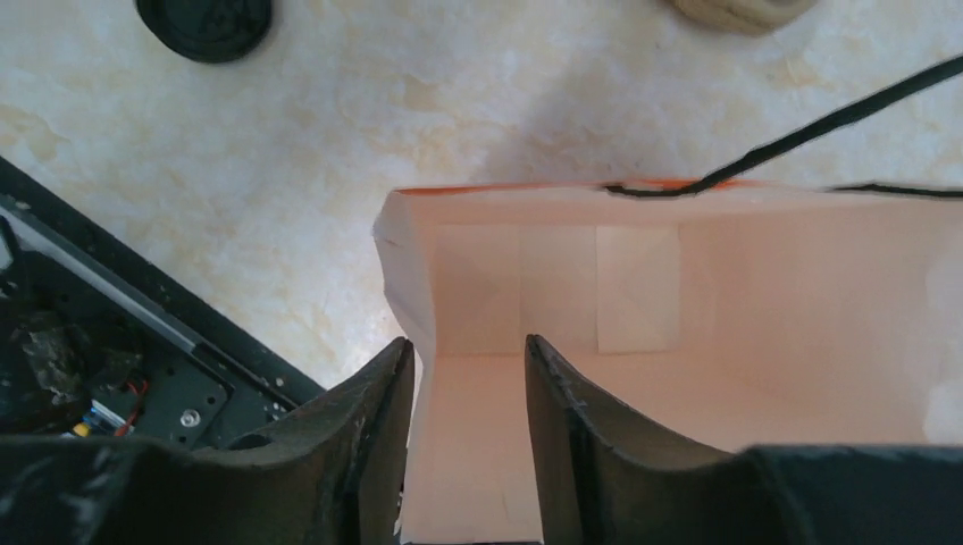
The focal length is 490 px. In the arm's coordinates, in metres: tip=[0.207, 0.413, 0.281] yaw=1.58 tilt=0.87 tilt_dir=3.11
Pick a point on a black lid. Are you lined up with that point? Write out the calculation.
Black lid: pixel (211, 31)
Going straight down, the gripper lands at: (460, 299)
Offset right in the image ≈ -0.192 m
Offset up in the image ≈ 0.208 m
Image right, in the arm's axes = (cos(yaw), sin(yaw)) = (cos(1.58), sin(1.58)) = (-0.009, 1.000)
Image up, in the arm's axes = (-sin(yaw), cos(yaw)) = (-1.000, -0.009)
Move = offset right * image right + offset up * image up = -0.192 * (-0.009, 1.000) + 0.208 * (-1.000, -0.009) = (-0.206, -0.194) m
Target = tip + move = (0.207, 0.413) + (-0.206, -0.194) = (0.001, 0.219) m
Distance to move = sqrt((-0.206)^2 + (-0.194)^2) = 0.283 m
Lined up (within 0.02 m)? 0.283 >= 0.02, so no
